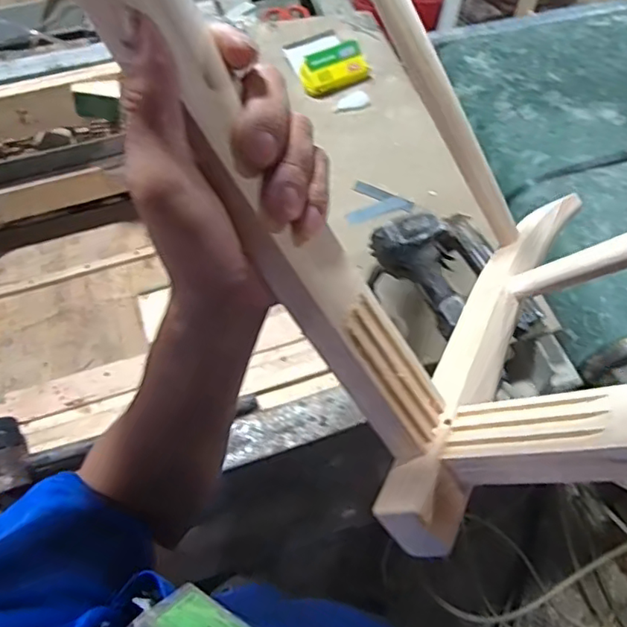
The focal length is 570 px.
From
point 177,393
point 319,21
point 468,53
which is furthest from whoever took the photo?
point 468,53

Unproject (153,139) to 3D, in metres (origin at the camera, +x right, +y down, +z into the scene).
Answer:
(-0.067, -0.073, 0.240)

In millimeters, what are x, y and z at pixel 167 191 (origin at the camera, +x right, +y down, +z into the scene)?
(-62, -52, 244)

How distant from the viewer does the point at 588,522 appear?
4.483 feet

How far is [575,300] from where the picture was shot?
1.005m

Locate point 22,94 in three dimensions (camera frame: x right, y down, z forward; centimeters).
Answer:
(-58.2, -43.8, 114.6)

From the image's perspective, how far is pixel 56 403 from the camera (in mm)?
757

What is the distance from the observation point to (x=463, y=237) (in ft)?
2.960

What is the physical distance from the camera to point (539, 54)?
50.64 inches

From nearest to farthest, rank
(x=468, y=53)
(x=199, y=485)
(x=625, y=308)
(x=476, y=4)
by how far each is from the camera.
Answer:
(x=199, y=485)
(x=625, y=308)
(x=468, y=53)
(x=476, y=4)

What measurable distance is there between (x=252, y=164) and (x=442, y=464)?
19.5 cm

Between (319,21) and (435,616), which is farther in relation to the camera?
(435,616)

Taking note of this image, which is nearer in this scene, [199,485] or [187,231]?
[187,231]

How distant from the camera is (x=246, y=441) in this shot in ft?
2.404

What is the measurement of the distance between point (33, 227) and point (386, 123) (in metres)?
0.977

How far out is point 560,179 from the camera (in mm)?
1130

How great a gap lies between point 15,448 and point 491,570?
1.192 meters

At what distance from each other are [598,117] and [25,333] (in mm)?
1332

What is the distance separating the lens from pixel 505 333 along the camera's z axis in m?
0.417

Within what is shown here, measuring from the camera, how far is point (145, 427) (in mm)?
354

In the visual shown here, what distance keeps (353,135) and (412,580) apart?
1.019 metres

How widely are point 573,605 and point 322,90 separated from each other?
1287 mm
